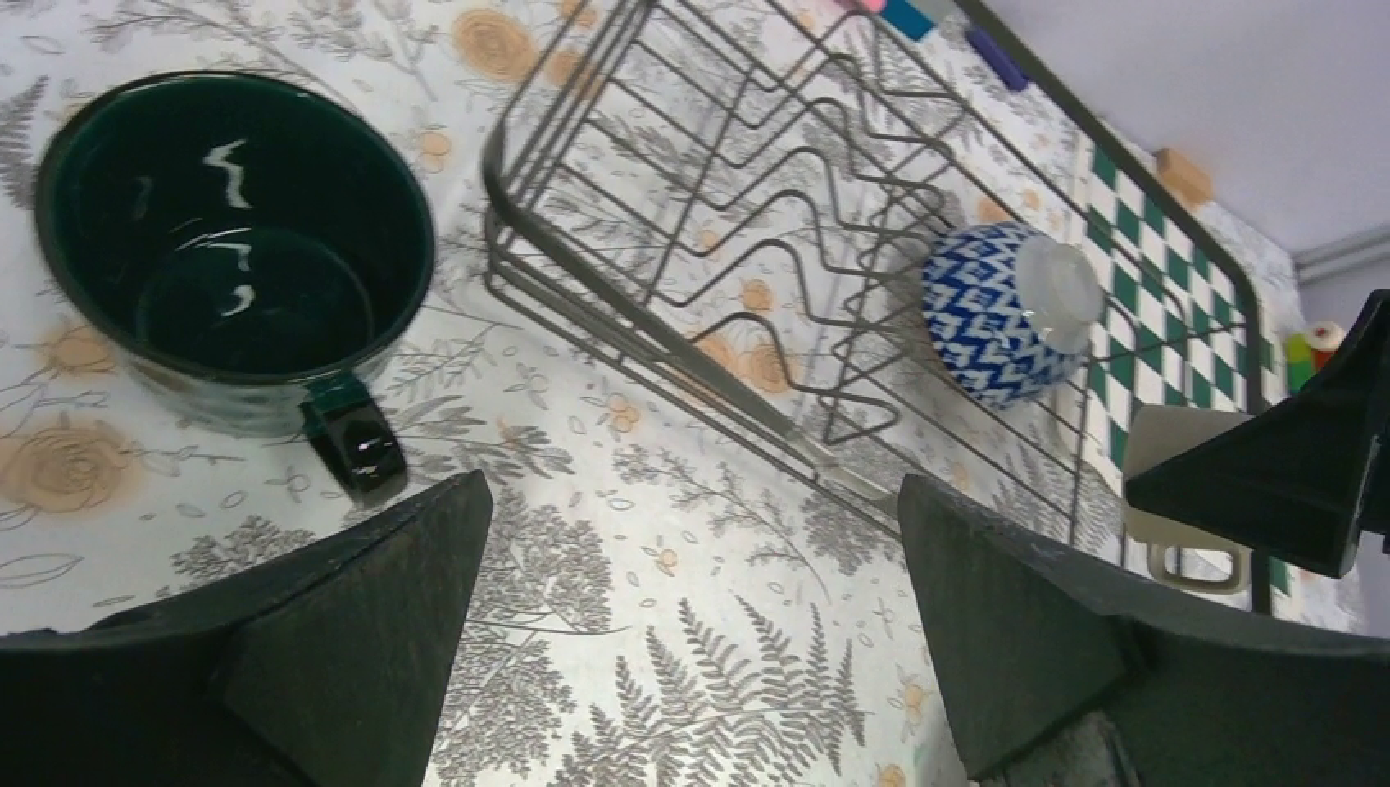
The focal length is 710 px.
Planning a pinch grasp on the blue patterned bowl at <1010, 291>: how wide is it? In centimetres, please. 9.6 centimetres
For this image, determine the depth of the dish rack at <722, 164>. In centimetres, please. 38.6 centimetres
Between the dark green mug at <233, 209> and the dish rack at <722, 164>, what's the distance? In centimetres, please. 23.7 centimetres
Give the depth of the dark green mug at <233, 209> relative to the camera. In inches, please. 9.2 inches
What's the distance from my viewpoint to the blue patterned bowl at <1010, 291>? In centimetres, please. 37.4 centimetres
